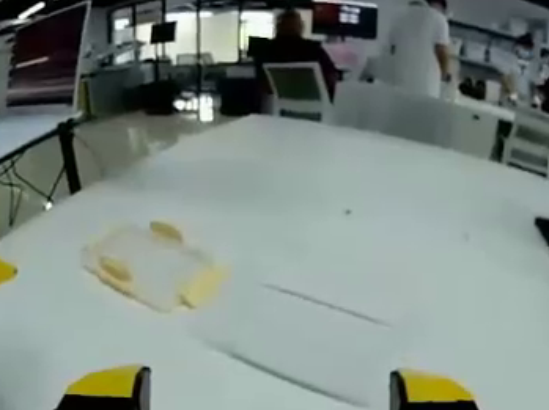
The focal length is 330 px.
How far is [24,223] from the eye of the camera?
1.588ft

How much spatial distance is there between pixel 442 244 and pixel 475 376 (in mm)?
248

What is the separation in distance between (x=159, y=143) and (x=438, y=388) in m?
3.754

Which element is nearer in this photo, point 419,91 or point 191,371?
point 191,371

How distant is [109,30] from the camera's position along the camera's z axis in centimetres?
463.2

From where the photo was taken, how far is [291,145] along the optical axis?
2.898 feet

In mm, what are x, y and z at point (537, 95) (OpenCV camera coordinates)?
(3211, -1411, 2981)

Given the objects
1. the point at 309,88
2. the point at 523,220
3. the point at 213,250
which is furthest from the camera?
the point at 309,88

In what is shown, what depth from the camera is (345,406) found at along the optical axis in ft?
0.792

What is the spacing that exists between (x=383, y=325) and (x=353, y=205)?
0.283 metres

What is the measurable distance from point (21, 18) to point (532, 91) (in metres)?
7.844

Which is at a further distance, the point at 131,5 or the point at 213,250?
the point at 131,5

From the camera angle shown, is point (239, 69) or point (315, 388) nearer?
point (315, 388)

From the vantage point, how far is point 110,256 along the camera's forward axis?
409 mm

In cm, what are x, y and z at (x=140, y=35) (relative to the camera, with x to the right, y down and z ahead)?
(-221.3, -290.9, 478.6)

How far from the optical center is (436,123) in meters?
2.459

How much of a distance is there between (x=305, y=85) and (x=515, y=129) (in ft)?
6.313

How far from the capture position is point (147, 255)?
1.372 ft

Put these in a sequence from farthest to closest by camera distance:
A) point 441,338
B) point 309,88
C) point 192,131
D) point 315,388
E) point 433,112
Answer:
point 192,131
point 433,112
point 309,88
point 441,338
point 315,388

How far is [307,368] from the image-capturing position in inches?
10.96

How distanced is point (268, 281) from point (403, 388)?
308 millimetres

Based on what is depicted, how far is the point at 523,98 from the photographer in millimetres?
3047

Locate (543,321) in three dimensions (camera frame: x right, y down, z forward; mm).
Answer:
(356, 144, 312)
